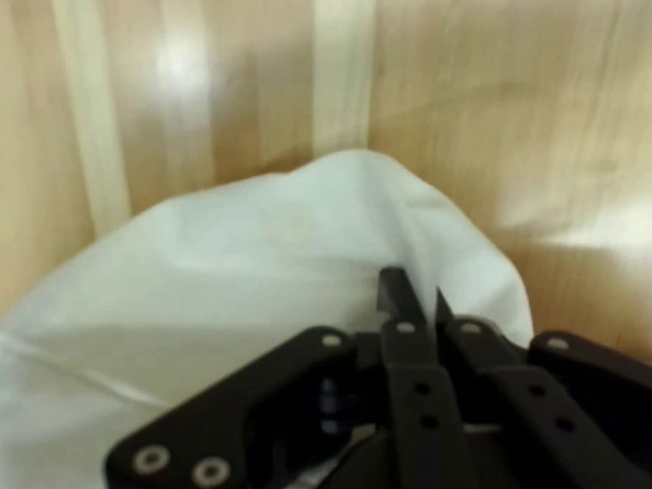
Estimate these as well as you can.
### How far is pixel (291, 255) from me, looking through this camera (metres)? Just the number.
0.189

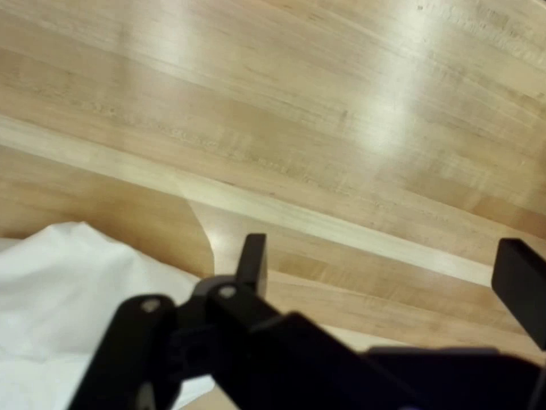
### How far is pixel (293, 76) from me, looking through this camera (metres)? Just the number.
0.366

